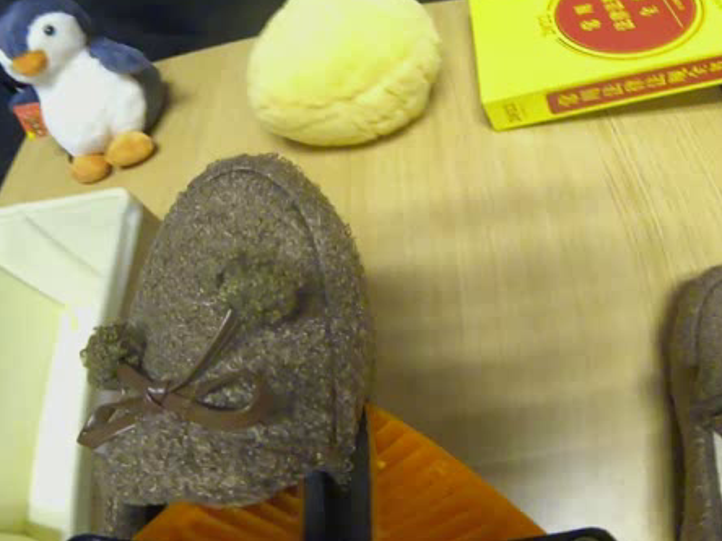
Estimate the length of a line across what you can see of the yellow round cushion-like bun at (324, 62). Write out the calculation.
True span ~ 15.5 cm
Edge pixels: (249, 62), (439, 62)
Span in pixels = 439 - 249 = 190 px
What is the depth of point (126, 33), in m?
0.763
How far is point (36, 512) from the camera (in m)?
0.304
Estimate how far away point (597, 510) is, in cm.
24.2
